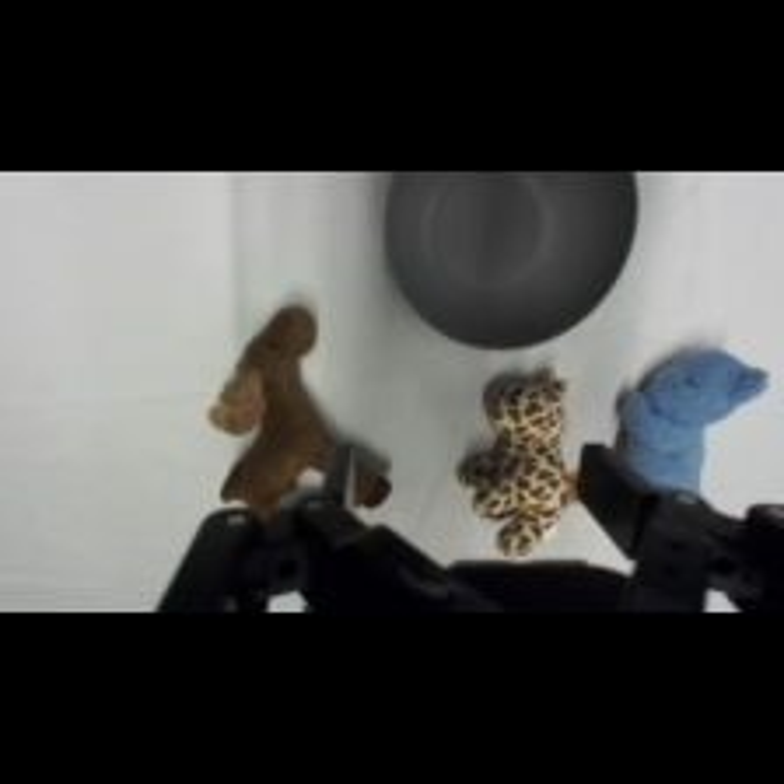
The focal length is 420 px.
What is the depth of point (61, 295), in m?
0.371
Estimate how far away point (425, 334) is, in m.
0.380
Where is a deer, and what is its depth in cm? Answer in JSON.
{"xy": [278, 421], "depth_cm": 35.6}
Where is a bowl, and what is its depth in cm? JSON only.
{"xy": [512, 253], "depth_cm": 35.6}
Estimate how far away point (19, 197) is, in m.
0.348
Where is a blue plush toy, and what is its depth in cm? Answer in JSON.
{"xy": [687, 421], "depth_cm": 35.3}
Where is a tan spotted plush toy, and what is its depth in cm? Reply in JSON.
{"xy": [516, 460], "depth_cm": 36.4}
